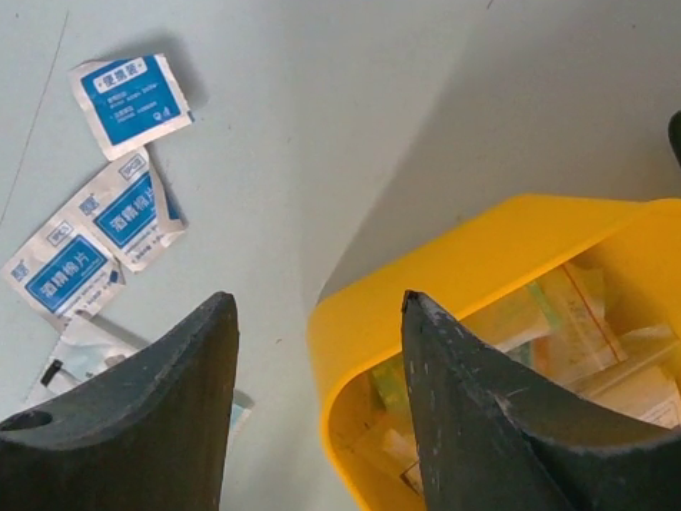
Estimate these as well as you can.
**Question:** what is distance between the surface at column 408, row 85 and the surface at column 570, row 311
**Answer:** About 0.136m

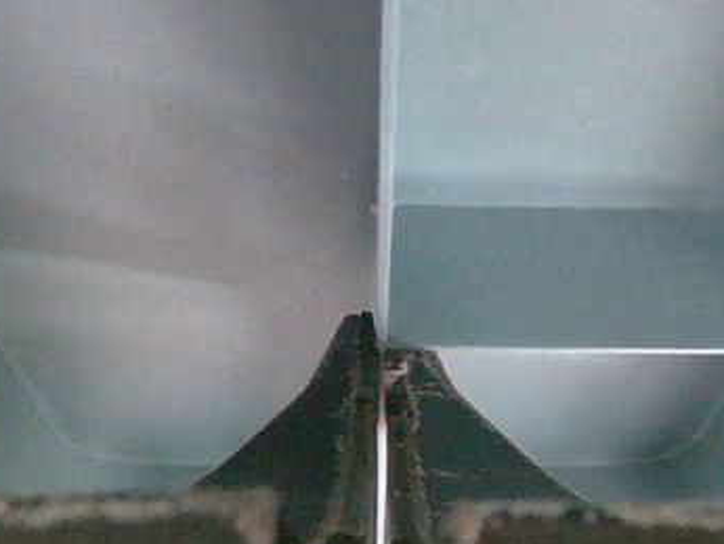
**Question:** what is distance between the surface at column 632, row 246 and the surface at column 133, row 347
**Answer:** About 0.101m

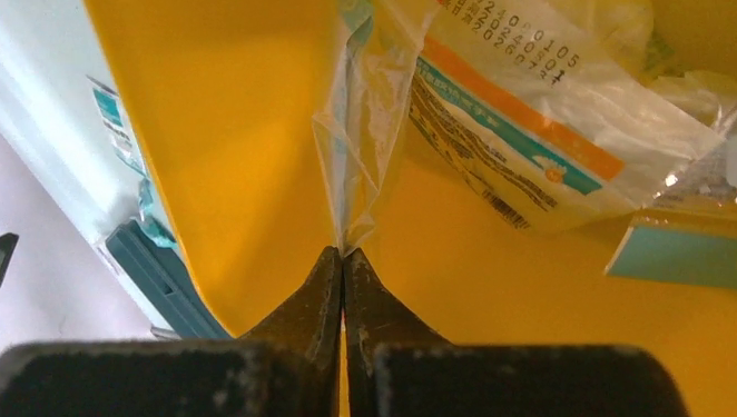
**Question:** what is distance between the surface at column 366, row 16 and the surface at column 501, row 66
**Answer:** About 0.039m

